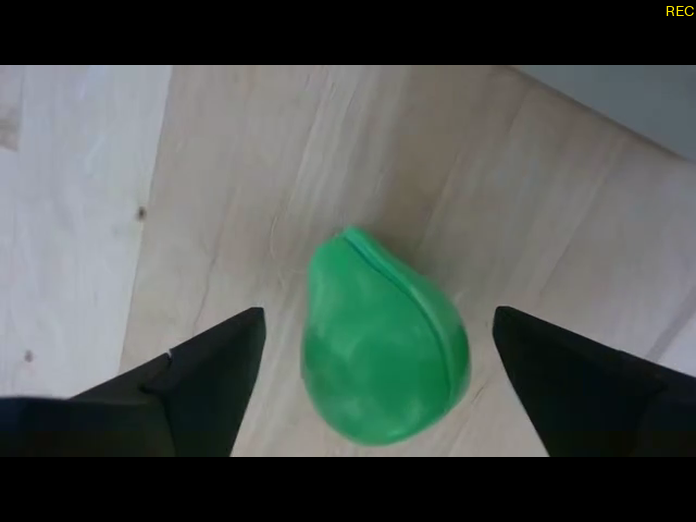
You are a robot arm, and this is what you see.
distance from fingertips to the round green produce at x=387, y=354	0.021 m
